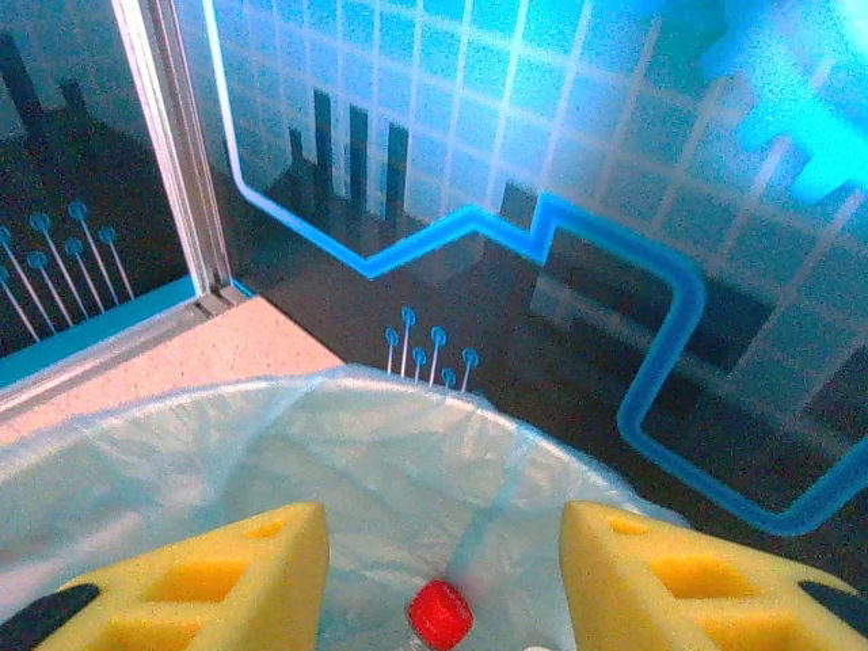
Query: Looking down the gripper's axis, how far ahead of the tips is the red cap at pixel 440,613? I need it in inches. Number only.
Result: 4.0
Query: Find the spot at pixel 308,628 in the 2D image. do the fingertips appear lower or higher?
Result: higher
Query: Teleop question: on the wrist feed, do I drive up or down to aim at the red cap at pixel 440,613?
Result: down
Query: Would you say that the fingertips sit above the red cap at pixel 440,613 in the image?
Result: yes
